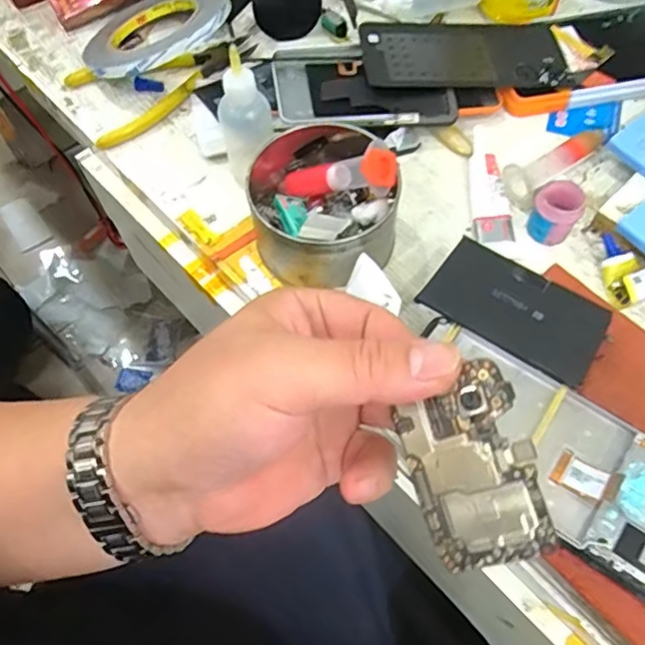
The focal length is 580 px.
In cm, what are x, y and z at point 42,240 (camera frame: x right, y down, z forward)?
(-68.1, -20.0, 141.4)

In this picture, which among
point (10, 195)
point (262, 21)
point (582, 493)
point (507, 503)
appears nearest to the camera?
point (507, 503)

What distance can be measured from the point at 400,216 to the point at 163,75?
9.39 inches

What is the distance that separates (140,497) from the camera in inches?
8.78

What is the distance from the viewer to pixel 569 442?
0.978 ft

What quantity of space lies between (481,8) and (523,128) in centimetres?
14.1

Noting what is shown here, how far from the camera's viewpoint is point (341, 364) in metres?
0.200

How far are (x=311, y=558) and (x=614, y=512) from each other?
9.75 inches

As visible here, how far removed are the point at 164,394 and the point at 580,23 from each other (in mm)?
473

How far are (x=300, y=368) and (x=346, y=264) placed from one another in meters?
0.162

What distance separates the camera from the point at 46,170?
1490mm

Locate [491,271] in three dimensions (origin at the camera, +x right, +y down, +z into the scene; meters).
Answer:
(0.102, -0.031, 0.350)

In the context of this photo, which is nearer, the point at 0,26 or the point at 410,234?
the point at 410,234

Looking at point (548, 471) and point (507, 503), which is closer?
point (507, 503)

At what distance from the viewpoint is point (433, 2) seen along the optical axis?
482 mm

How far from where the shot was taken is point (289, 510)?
24.4cm

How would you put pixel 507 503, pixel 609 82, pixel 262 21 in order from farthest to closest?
pixel 262 21, pixel 609 82, pixel 507 503

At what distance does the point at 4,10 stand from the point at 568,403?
0.580 metres

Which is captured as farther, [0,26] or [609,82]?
[0,26]

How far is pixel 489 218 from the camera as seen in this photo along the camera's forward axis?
39.8 centimetres

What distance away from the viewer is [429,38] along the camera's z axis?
46.9 cm

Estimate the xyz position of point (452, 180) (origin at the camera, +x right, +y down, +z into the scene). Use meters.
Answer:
(0.096, -0.104, 0.427)

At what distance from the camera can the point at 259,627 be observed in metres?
0.426
